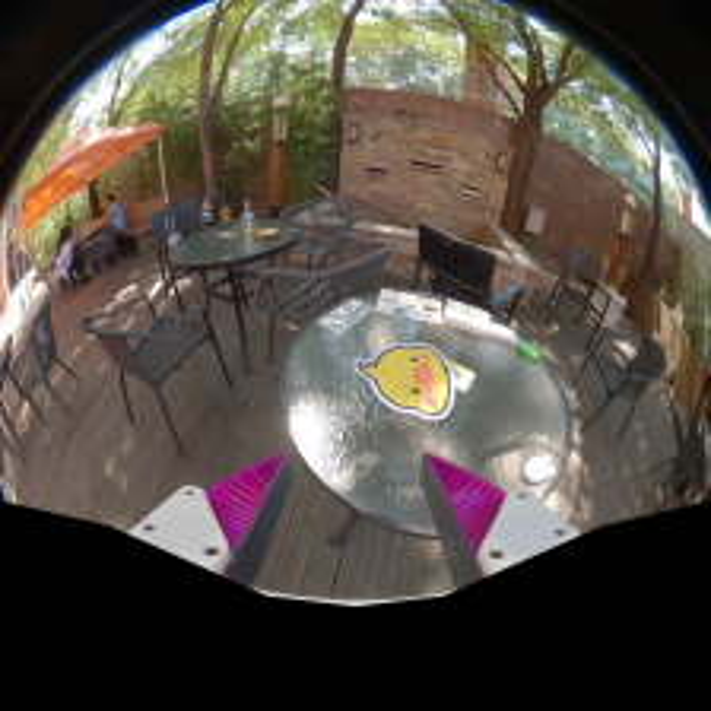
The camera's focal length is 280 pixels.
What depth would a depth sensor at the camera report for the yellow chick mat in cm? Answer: Its depth is about 65.9cm.
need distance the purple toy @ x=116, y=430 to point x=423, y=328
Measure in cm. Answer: This image doesn't seem to have a purple toy in it.
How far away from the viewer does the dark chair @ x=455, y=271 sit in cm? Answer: Approximately 129.2cm.
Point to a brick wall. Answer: x=430, y=150
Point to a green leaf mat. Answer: I don't see the green leaf mat anywhere in the frame.
